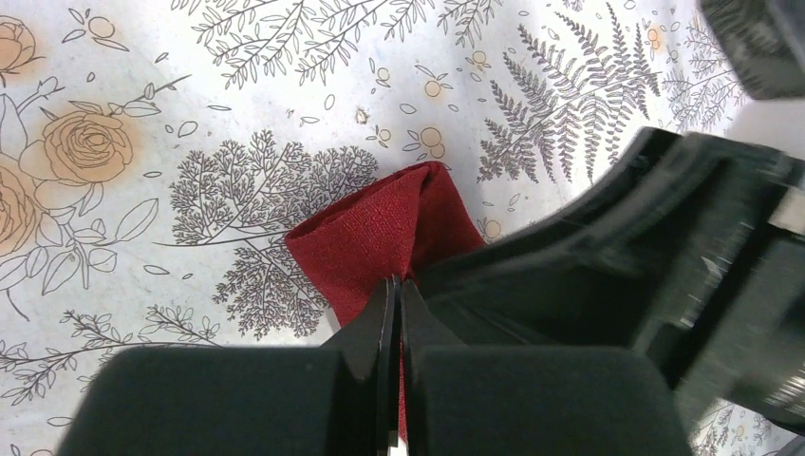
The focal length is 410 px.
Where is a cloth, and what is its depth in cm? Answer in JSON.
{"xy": [398, 227], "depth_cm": 15.5}
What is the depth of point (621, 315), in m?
0.122
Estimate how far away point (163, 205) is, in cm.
15.9
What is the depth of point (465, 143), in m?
0.212
